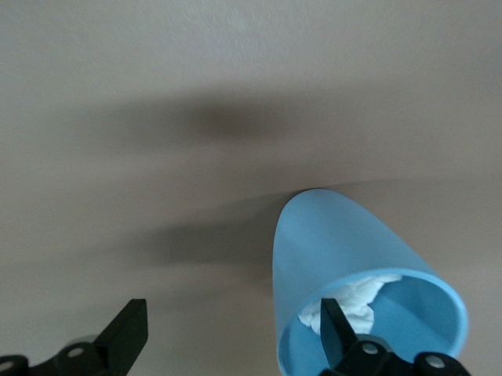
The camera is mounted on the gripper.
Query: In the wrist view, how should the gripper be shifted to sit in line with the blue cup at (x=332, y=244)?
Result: right by 4.7 cm; up by 3.9 cm
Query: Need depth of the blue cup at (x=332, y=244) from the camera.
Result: 14.3 cm
